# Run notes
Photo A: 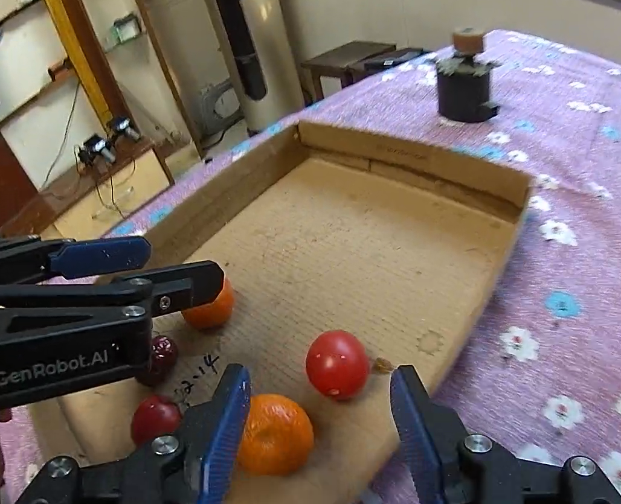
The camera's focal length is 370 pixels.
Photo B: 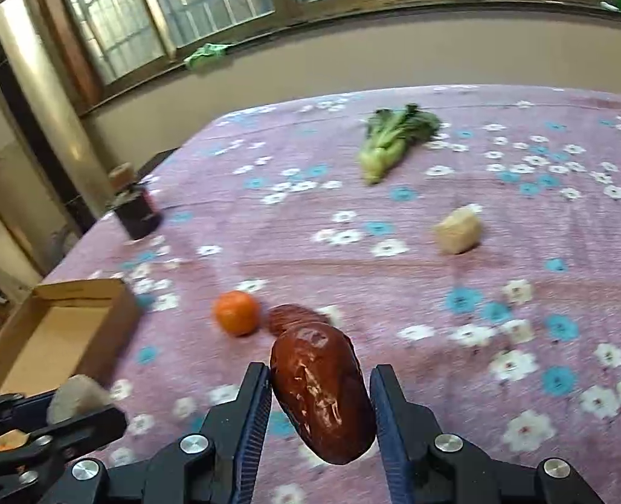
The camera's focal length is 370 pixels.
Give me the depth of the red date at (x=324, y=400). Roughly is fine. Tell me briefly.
The depth is 102 millimetres.
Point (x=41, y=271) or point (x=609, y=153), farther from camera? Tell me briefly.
I'd go with point (x=41, y=271).
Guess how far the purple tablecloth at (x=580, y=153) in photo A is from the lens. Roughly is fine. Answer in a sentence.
The purple tablecloth at (x=580, y=153) in photo A sits about 266 millimetres away.
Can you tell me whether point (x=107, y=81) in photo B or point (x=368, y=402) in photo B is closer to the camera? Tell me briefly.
Should be point (x=368, y=402) in photo B.
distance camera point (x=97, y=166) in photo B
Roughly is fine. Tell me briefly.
Its depth is about 1785 millimetres.
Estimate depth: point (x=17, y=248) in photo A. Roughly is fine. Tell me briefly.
Approximately 137 millimetres.
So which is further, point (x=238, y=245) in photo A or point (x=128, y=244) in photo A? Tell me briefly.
It would be point (x=238, y=245) in photo A.
